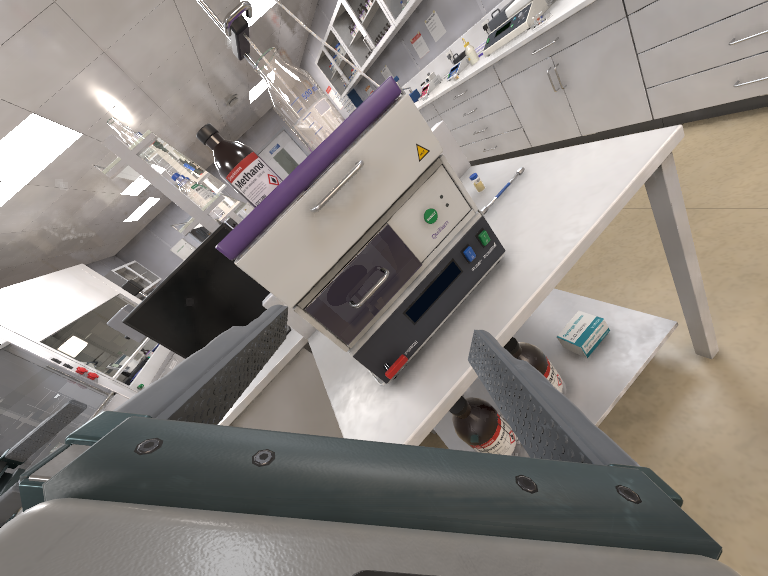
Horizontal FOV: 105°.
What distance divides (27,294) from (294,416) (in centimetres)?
311.1

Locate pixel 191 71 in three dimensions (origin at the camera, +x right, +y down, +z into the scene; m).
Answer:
(-1.938, -2.180, 2.958)

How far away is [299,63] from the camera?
5.68 meters

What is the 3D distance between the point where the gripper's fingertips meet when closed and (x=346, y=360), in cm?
61.2

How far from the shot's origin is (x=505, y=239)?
686 millimetres

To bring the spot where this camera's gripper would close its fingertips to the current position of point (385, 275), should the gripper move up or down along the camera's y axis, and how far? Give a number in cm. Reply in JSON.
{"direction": "up", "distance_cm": 5.3}

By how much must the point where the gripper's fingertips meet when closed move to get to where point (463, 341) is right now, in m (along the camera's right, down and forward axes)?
(0.154, 0.070, 0.355)

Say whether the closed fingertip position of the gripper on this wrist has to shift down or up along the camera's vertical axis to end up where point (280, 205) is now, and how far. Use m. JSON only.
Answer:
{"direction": "up", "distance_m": 0.156}

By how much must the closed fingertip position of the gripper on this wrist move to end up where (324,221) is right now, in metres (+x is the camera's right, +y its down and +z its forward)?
(-0.091, -0.136, 0.255)

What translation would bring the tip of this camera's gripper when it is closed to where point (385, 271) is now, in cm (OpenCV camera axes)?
(0.5, -6.0, 29.4)

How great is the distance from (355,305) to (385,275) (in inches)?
2.79

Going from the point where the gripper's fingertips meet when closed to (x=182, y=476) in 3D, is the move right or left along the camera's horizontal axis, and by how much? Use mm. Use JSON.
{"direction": "left", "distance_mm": 36}

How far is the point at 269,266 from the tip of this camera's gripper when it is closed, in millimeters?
302

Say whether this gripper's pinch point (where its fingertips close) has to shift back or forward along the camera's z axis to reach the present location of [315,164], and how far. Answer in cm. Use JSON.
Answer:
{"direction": "forward", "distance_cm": 24.1}

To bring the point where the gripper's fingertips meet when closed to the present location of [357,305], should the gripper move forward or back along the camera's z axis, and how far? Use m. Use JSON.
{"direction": "forward", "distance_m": 0.281}

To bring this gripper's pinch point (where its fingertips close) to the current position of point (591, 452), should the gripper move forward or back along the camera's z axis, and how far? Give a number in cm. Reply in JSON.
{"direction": "back", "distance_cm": 10.9}

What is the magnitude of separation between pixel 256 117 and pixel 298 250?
7.45 m

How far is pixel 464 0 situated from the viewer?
2632 millimetres

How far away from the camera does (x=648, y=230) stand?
1.37 meters

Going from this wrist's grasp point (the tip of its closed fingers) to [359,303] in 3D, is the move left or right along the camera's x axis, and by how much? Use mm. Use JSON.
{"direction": "left", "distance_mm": 38}
